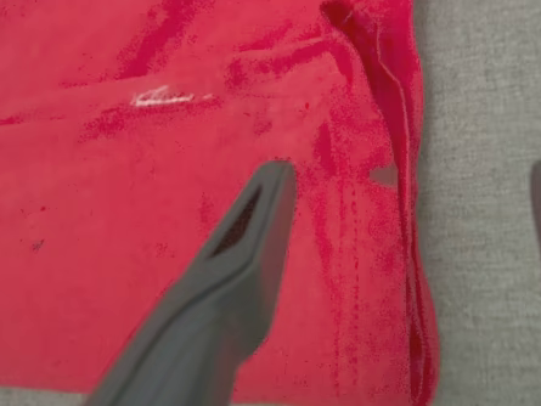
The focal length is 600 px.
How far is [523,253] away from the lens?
0.474ft

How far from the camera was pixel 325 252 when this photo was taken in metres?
0.162

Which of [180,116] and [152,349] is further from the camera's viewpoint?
[180,116]

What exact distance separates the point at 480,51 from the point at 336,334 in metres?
0.089

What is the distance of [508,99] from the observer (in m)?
0.156

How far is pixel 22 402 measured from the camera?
20.2cm

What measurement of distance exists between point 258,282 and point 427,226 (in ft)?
0.261

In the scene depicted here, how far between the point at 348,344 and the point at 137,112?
0.103 meters

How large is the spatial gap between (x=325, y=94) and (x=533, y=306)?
84 mm

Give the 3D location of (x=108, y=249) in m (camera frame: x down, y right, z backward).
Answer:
(0.013, -0.047, -0.198)

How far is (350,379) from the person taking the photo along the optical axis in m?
0.152

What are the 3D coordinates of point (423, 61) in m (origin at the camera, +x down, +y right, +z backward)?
(-0.042, 0.045, -0.170)

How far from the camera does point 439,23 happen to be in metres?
0.172

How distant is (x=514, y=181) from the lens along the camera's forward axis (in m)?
0.149

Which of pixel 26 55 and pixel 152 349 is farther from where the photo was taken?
pixel 26 55

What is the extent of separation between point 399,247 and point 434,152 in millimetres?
29

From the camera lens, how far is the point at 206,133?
7.55 inches

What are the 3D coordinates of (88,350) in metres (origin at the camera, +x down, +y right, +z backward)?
(0.042, -0.051, -0.191)

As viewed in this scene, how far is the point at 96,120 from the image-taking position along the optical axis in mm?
210

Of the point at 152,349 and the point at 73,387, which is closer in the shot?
the point at 152,349

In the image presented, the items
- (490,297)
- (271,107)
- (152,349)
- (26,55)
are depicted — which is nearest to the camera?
(152,349)

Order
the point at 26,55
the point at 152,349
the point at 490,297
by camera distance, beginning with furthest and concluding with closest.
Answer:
the point at 26,55
the point at 490,297
the point at 152,349
